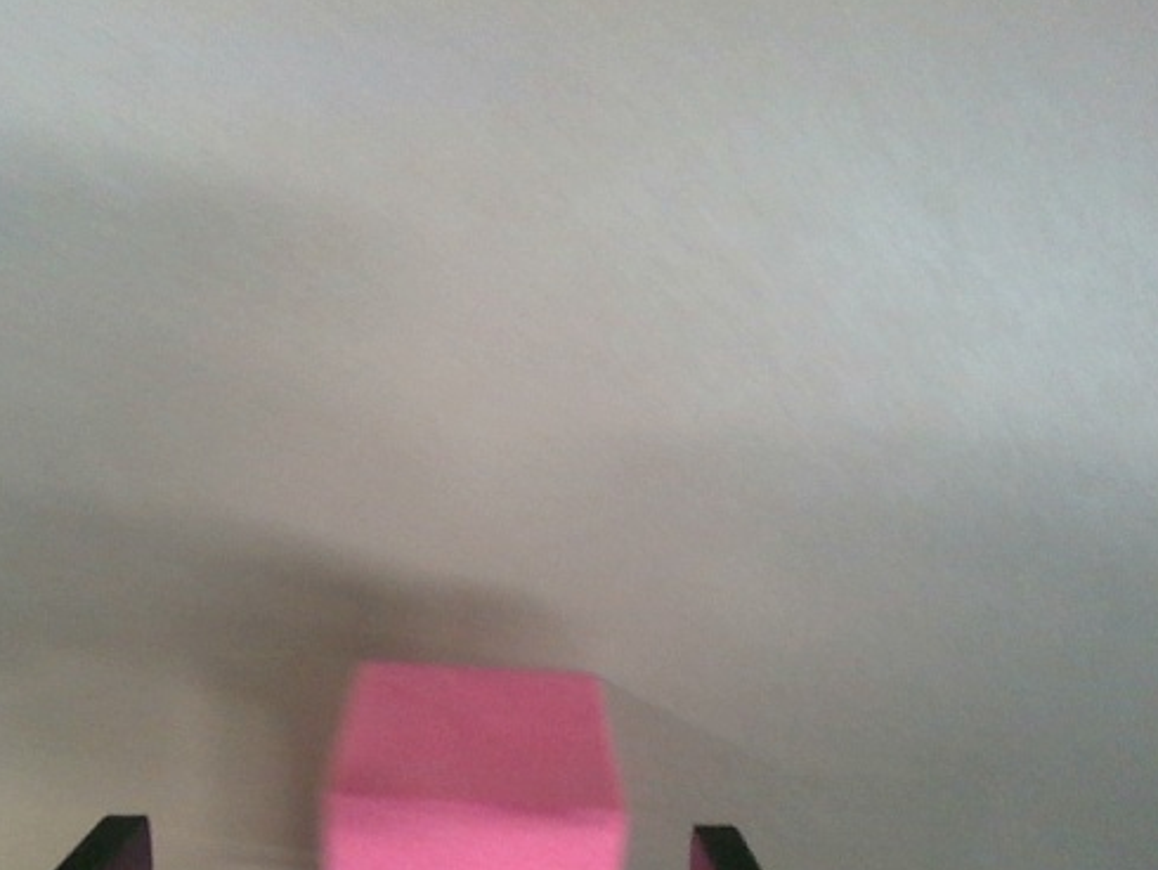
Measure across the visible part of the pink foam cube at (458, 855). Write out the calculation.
Physical size ≈ 5.4 cm
Edges: (322, 849), (622, 863)
Apparent size = √((622 - 322)² + (863 - 849)²) = 300 px
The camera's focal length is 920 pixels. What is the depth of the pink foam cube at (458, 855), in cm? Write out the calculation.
Depth = focal length · physical size / apparent size = 920 · 5.4 / 300 = 16.6 cm
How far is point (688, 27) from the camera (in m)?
0.19
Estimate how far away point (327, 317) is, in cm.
20.8
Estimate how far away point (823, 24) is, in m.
0.19
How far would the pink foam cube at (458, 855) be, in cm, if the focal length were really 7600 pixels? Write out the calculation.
Depth = focal length · physical size / apparent size = 7600 · 5.4 / 300 = 136.8 cm
